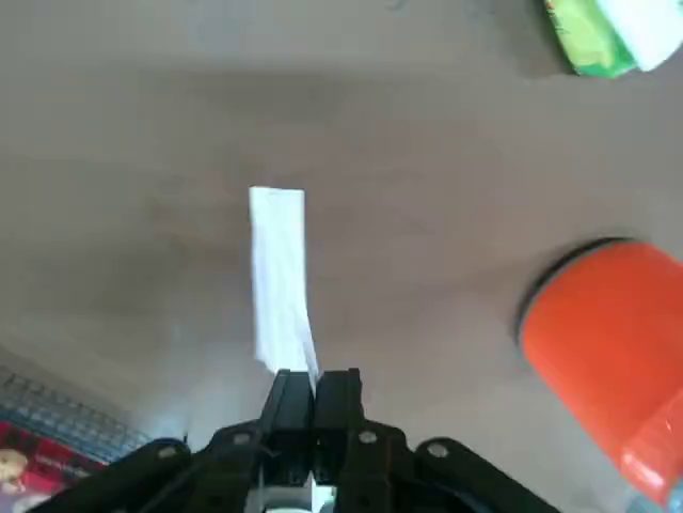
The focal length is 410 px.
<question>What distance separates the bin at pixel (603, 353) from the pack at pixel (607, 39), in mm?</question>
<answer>249 millimetres</answer>
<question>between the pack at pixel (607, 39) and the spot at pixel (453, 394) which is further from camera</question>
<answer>The spot at pixel (453, 394)</answer>
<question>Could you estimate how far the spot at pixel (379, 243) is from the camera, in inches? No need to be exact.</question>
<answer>15 inches</answer>
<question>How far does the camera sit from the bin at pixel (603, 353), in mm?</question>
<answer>356 millimetres</answer>
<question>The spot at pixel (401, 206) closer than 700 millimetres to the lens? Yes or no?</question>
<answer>Yes</answer>
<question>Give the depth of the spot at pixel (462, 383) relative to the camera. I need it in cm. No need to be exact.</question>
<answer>51 centimetres</answer>
